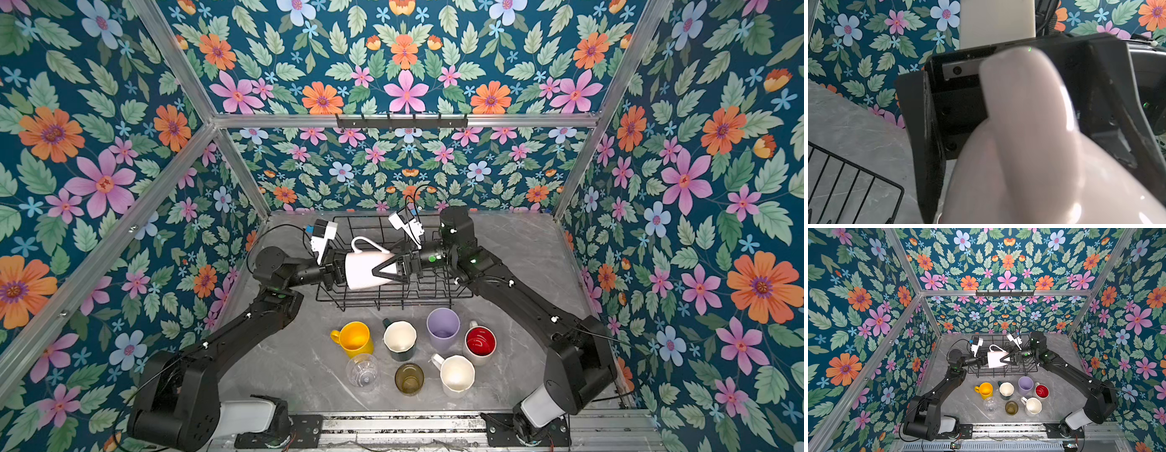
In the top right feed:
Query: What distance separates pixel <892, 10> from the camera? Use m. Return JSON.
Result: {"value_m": 0.705}
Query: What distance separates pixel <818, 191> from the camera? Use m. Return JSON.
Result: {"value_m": 0.439}
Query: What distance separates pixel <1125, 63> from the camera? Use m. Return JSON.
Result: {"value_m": 0.145}
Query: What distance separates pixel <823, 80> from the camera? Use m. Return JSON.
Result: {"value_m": 0.771}
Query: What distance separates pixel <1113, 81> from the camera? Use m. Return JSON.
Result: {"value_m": 0.139}
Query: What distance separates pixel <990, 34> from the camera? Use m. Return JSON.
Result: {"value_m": 0.167}
